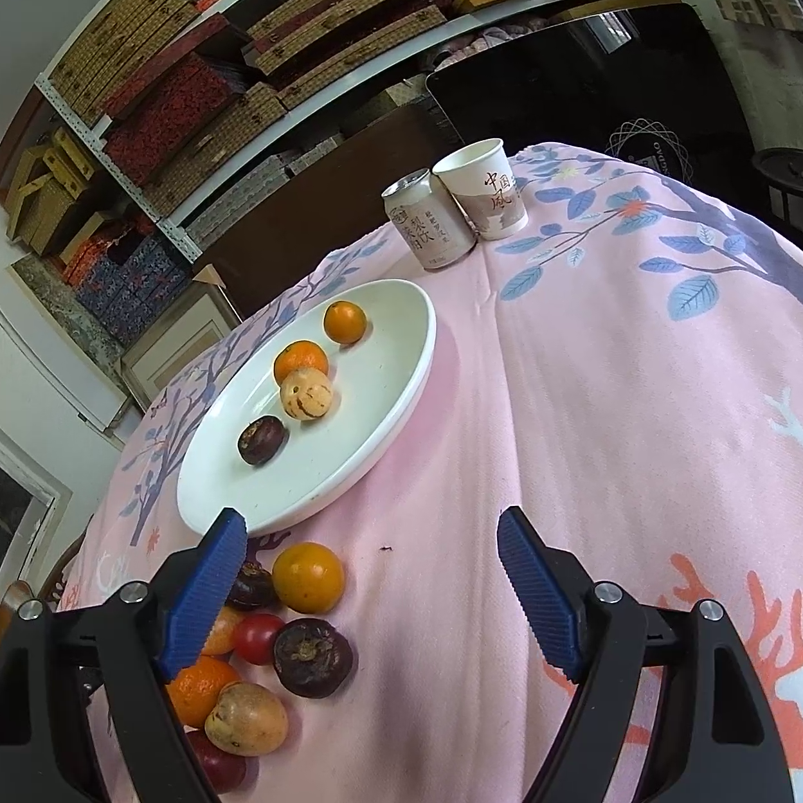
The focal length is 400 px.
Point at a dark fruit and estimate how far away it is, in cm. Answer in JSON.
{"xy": [262, 440], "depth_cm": 29.6}
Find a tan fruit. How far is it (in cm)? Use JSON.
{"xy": [307, 394], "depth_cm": 28.3}
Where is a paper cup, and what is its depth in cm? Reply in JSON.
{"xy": [484, 186], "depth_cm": 29.7}
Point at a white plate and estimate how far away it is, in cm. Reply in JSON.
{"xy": [404, 331], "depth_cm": 30.6}
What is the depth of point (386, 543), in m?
0.198
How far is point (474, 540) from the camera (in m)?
0.169
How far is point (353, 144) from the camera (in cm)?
93.5
